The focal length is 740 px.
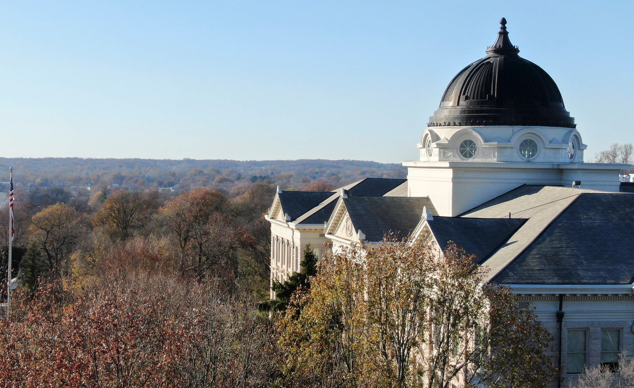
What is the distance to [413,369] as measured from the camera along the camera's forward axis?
21.5 metres

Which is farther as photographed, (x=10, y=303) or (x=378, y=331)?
(x=10, y=303)

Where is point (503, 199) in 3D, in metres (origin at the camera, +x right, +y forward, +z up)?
(9.04, 35.71, -0.27)

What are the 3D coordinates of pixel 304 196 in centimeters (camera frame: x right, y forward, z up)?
(-92, 5292, -20)

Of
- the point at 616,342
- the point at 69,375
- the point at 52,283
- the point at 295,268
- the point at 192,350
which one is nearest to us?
the point at 69,375

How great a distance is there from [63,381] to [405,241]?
1529 cm

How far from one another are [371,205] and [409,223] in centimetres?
216

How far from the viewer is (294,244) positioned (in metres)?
49.6

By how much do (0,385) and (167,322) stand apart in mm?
4942

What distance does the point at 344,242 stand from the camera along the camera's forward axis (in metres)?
36.6

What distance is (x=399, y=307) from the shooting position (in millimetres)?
21143

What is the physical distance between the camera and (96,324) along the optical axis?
59.8 ft

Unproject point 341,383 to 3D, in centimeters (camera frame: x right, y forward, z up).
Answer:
(73, 2170, -556)

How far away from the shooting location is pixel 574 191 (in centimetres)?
3115

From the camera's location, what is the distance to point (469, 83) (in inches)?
1507

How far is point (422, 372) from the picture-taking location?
2104cm

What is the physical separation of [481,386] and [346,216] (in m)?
14.4

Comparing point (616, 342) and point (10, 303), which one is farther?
point (10, 303)

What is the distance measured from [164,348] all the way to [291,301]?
660 centimetres

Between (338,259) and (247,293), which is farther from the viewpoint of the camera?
(247,293)

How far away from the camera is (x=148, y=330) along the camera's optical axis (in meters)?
21.5

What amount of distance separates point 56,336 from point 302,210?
31.9 m

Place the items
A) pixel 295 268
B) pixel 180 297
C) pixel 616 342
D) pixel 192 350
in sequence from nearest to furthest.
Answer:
pixel 192 350 < pixel 616 342 < pixel 180 297 < pixel 295 268
